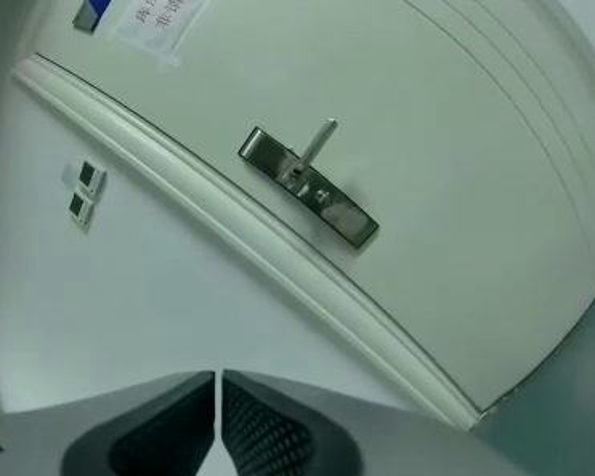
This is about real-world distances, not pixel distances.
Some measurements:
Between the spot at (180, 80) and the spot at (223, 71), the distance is 0.103 m.
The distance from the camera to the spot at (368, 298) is 0.574 m.
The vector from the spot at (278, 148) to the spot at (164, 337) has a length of 0.609 m.
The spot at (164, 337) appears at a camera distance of 0.607 m.
